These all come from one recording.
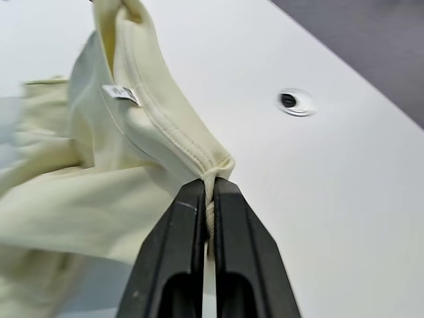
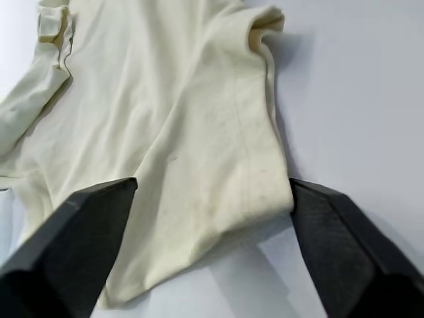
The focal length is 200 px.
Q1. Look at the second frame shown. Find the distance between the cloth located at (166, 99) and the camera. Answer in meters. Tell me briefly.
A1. It's about 0.154 m away.

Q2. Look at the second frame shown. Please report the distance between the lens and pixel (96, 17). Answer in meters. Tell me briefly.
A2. It's roughly 0.255 m from the lens.

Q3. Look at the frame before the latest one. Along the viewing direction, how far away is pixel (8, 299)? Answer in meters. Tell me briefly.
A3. 0.149 m from the camera.

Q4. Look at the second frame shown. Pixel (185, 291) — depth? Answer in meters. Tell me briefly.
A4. Around 0.125 m.

